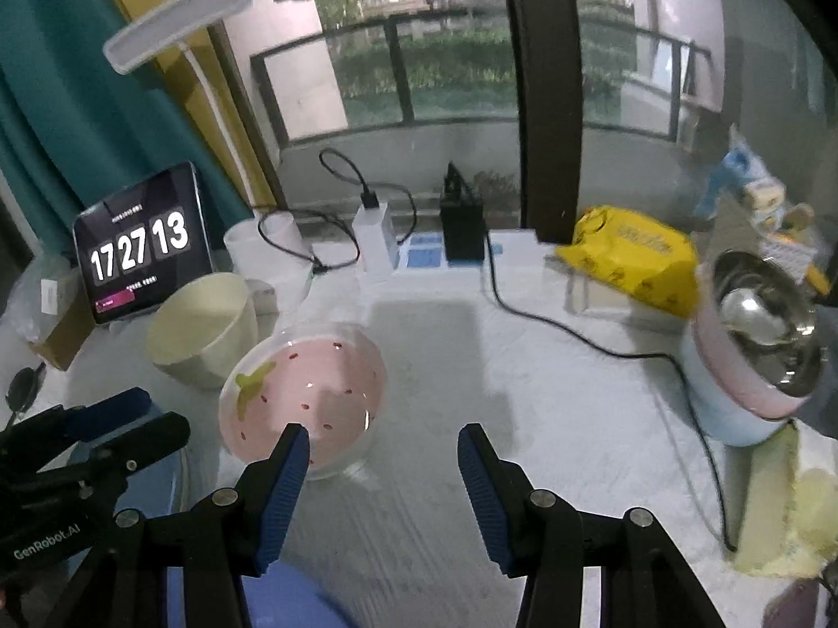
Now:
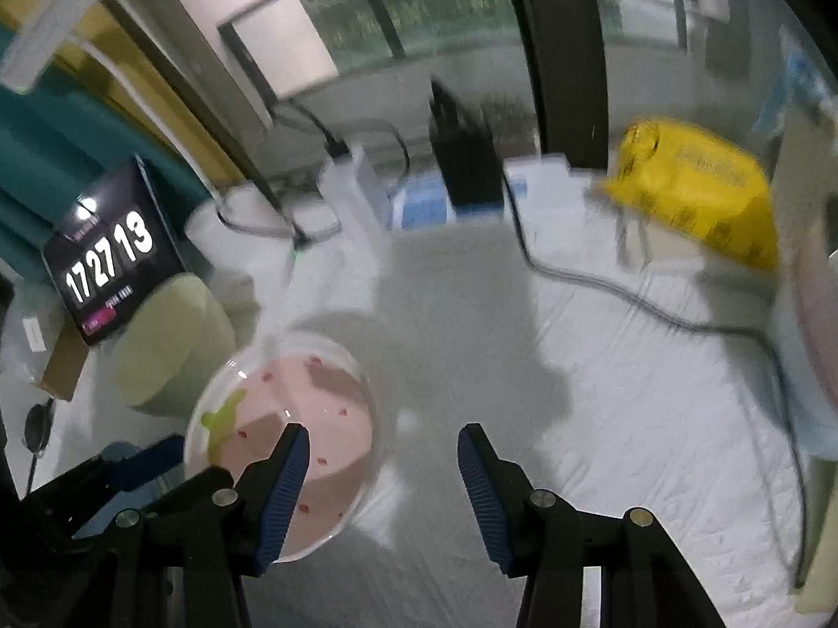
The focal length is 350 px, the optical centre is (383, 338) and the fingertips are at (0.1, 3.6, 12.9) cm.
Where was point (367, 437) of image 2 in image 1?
[365, 412]
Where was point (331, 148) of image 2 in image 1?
[365, 197]
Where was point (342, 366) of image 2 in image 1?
[360, 349]
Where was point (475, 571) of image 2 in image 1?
[447, 513]
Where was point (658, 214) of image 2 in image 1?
[597, 273]
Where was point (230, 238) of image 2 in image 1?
[262, 253]
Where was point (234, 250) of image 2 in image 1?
[263, 263]
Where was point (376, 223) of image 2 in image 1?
[388, 261]
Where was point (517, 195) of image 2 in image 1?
[494, 253]
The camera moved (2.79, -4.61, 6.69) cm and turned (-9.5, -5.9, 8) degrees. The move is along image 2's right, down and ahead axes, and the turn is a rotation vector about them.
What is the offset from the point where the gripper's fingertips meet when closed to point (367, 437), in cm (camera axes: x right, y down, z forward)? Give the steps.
Match in image 1: (365, 412)
Lens distortion: small
With the camera's turn undone = (365, 412) rotated by (9.5, 5.9, -8) degrees = (407, 352)
Parallax in y = 352 - 437 = -85 px
Pixels from centre = 352 - 338 = 14 px
Depth = (focal length × move down - pixels from centre × move ahead) / parallax = (350 × (-4.61) - 14 × 6.69) / (-85) = (-1613.5 - 93.66) / (-85) = -1707.16 / (-85) = 20.1 cm
Right of the camera = (x - centre x) × depth / focal length = (367 - 383) × 20.1 / 350 = -0.9 cm
Down from the camera = (y - centre y) × depth / focal length = (437 - 338) × 20.1 / 350 = 5.7 cm
Offset = (right, down, depth) - fingertips = (-0.9, 5.7, 20.1) - (0.1, 3.6, 12.9) = (-1.0, 2.1, 7.2) cm
Is that point where the fingertips would close? no
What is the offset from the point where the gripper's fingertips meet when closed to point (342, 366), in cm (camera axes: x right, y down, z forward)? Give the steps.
Match in image 1: (360, 349)
Lens distortion: small
With the camera's turn undone = (360, 349) rotated by (9.5, 5.9, -8) degrees = (394, 291)
Parallax in y = 291 - 366 = -75 px
Pixels from centre = 291 - 338 = -47 px
Depth = (focal length × move down - pixels from centre × move ahead) / parallax = (350 × (-4.61) - (-47) × 6.69) / (-75) = (-1613.5 - (-314.43)) / (-75) = -1299.07 / (-75) = 17.3 cm
Right of the camera = (x - centre x) × depth / focal length = (342 - 383) × 17.3 / 350 = -2.0 cm
Down from the camera = (y - centre y) × depth / focal length = (366 - 338) × 17.3 / 350 = 1.4 cm
Offset = (right, down, depth) - fingertips = (-2.0, 1.4, 17.3) - (0.1, 3.6, 12.9) = (-2.1, -2.2, 4.4) cm
Is that point where the fingertips would close? no
